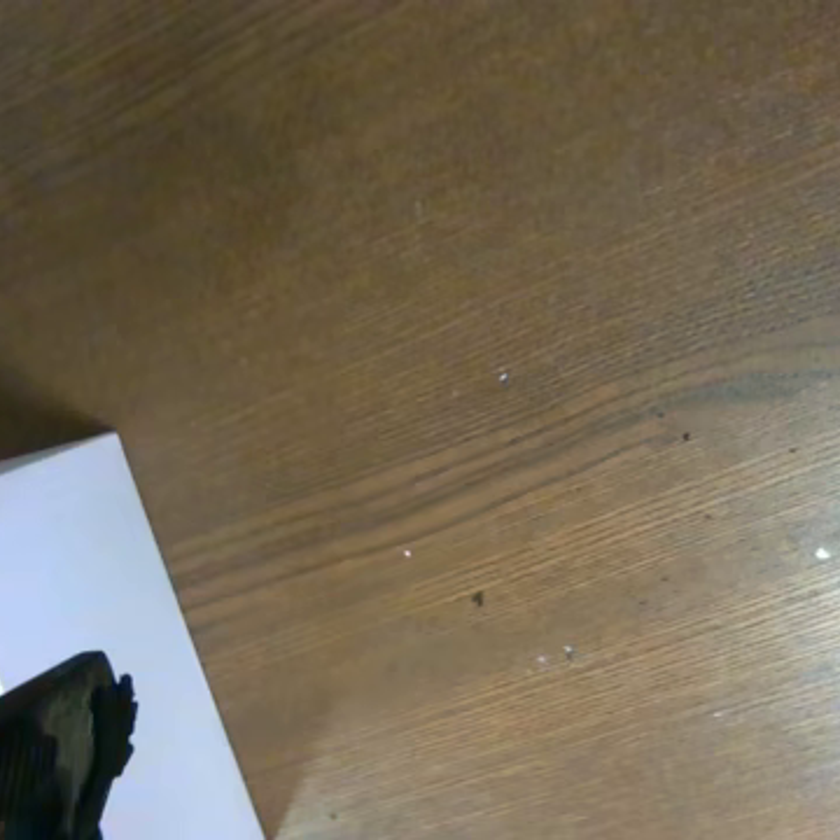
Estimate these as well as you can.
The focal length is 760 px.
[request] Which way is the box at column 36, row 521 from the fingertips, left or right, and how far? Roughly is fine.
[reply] 14 centimeters left
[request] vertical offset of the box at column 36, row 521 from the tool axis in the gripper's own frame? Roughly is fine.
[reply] 6 centimeters down
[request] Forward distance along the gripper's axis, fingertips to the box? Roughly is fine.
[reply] 13 centimeters
